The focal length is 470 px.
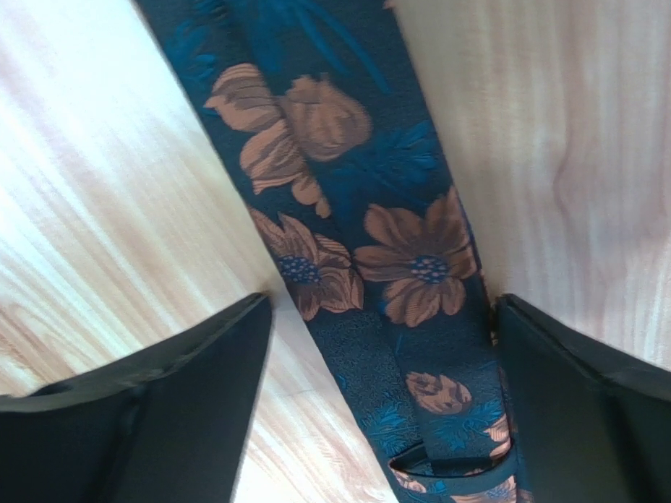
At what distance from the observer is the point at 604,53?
100 mm

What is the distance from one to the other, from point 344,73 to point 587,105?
60 mm

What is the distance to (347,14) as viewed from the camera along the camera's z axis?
3.76 inches

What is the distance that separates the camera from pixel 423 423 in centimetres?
15.5

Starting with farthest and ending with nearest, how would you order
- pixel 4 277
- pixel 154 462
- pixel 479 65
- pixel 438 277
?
pixel 4 277
pixel 438 277
pixel 479 65
pixel 154 462

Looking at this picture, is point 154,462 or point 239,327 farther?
point 239,327

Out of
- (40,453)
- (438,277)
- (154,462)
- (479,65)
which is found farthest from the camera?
(438,277)

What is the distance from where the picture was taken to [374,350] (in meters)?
0.142

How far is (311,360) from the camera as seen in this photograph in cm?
16.7

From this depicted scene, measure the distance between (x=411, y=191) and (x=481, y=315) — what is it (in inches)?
1.77

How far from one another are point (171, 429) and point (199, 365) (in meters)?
0.015

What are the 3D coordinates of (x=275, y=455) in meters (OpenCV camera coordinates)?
(-0.025, 0.088, 0.203)

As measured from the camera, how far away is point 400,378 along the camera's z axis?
0.479ft

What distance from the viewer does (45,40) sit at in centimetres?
10.9

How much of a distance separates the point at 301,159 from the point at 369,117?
19mm

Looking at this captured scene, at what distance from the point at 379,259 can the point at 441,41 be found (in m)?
0.055

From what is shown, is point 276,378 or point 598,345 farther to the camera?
point 276,378

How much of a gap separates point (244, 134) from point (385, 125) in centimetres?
3.3

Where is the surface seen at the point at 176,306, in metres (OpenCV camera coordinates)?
(-0.050, 0.017, 0.154)

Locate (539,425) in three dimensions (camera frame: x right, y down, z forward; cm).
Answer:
(4.6, 3.9, 10.1)

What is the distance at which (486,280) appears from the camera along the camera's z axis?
0.461ft

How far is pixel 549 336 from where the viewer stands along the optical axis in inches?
3.87
